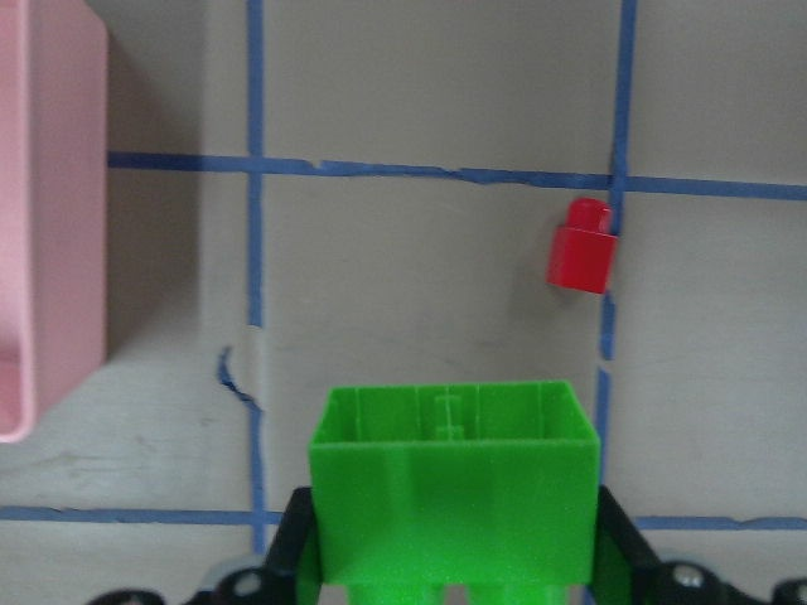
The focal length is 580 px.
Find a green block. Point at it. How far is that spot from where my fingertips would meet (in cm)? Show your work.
Where the fingertips would meet: pixel (450, 517), depth: about 16.0 cm
Green block: pixel (447, 484), depth: about 12.9 cm
Forward = object depth - fingertip depth = 12.9 - 16.0 = -3.1 cm
Right of the fingertips: about -0.3 cm
Down from the fingertips: about -1.9 cm
Distance = sqrt(forward^2 + right^2 + down^2) = sqrt((-3.1)^2 + (-0.3)^2 + (-1.9)^2) = 3.6 cm
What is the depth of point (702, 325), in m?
0.406
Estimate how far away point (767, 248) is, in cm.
40.1
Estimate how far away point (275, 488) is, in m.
0.405
